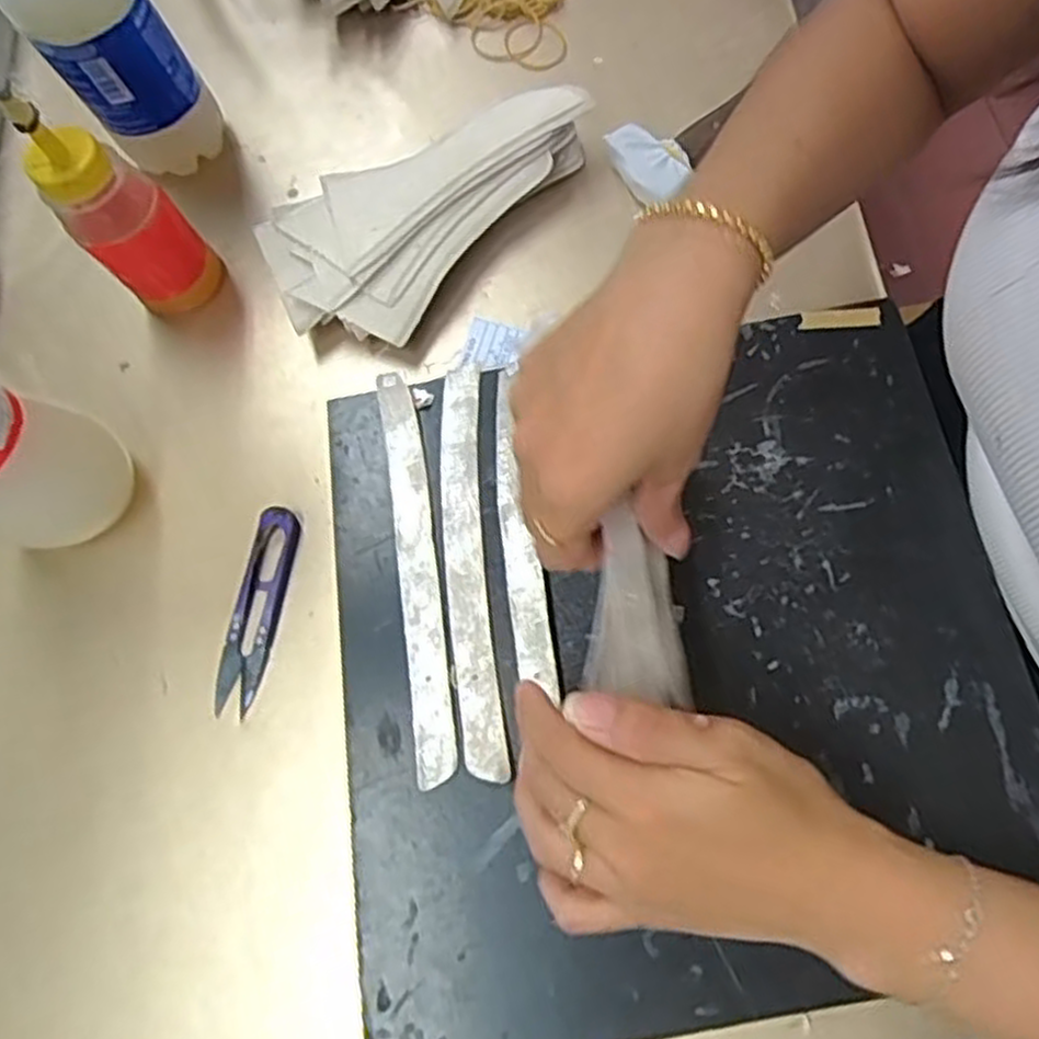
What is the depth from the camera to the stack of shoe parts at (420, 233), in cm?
48.4
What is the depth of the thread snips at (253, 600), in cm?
41.5
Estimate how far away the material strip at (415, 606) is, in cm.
39.8
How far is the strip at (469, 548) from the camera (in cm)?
39.7
